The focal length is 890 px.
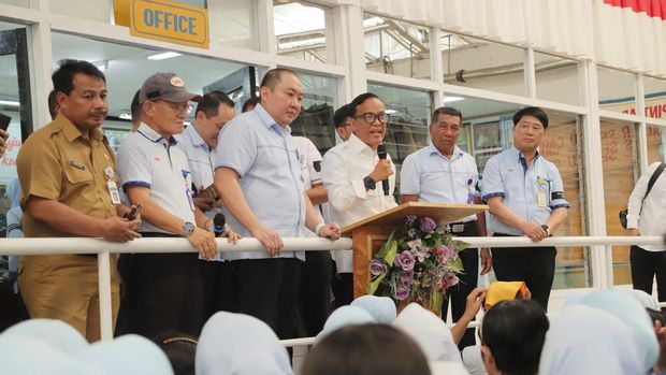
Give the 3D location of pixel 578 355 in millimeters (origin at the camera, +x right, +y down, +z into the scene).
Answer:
(412, 281, 1495)

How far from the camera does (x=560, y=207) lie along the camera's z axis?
491 centimetres

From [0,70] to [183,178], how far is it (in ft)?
5.07

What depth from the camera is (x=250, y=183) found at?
3.58 metres

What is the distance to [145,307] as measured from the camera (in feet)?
10.3

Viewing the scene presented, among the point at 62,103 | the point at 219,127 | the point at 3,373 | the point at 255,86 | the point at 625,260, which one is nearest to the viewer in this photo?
the point at 3,373

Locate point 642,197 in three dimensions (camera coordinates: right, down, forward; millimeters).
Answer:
(2025, 63, 5824)

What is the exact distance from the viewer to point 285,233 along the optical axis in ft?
11.7

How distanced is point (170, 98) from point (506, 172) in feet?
7.37

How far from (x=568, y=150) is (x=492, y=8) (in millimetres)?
1731

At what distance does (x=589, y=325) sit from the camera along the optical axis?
4.98 feet

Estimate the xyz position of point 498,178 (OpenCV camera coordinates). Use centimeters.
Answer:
(92, -5, 496)

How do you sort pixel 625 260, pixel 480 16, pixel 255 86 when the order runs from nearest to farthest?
pixel 255 86, pixel 480 16, pixel 625 260

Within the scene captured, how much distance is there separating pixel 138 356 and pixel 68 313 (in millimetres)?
1695

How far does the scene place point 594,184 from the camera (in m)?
8.24

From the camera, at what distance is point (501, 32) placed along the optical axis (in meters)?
7.27

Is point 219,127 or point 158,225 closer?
point 158,225

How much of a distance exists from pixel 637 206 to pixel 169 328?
375 centimetres

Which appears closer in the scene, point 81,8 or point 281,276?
point 281,276

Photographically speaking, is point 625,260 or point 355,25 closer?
point 355,25

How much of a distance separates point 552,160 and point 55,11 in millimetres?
4845

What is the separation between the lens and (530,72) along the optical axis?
774 centimetres

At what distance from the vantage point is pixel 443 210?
3428 millimetres
